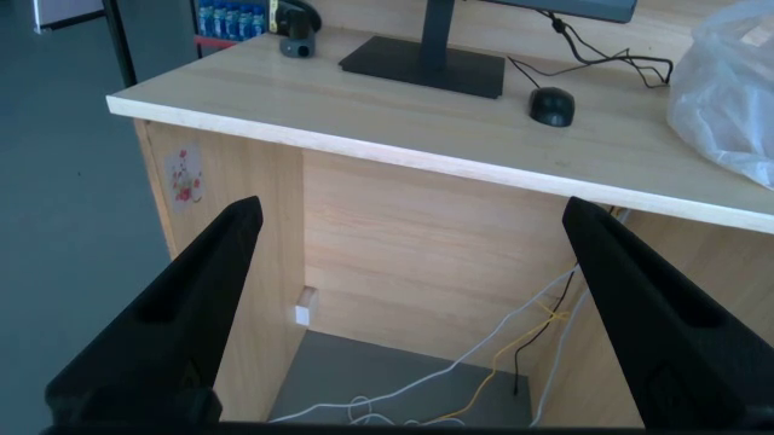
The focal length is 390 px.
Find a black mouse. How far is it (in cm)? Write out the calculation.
Position in the image: (552, 102)
Opposite edges: (530, 106), (573, 106)
Size in pixels = 573 - 530 = 43 px
Real size ~ 4.9 cm
Depth = focal length * real size / size in pixels = 390 * 4.9 / 43 = 44.4 cm
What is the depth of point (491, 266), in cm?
95.4
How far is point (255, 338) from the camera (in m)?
0.845
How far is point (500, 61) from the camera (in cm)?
60.4
